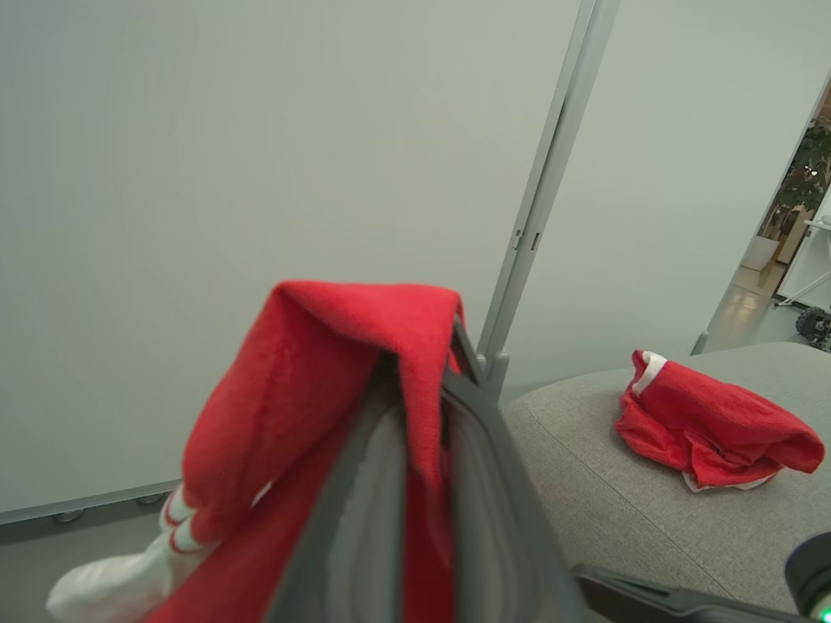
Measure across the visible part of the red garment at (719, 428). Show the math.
Real size ≈ 10.5 cm
Edge pixels: (698, 483), (736, 386)
Size in pixels = √((736 − 698)² + (483 − 386)²) = 104 px
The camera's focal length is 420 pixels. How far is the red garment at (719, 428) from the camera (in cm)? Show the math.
Depth = focal length × real size / size in pixels = 420 × 10.5 / 104 = 42.4 cm
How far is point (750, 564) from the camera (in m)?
0.353
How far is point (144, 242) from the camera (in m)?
0.462
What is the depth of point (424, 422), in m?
0.070
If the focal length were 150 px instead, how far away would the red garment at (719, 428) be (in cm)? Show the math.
Depth = focal length × real size / size in pixels = 150 × 10.5 / 104 = 15.1 cm
